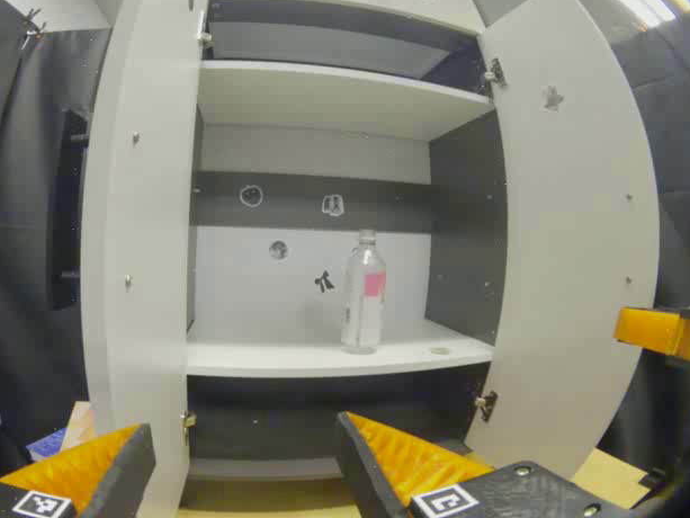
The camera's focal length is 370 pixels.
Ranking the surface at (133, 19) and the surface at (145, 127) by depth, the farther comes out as the surface at (145, 127).
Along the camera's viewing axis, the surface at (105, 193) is 14.2 cm out.
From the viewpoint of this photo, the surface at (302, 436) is 57.0 cm away.
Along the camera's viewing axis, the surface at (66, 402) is 80.9 cm out.
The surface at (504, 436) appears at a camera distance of 48.4 cm.
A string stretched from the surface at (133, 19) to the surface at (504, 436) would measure 71.7 cm.
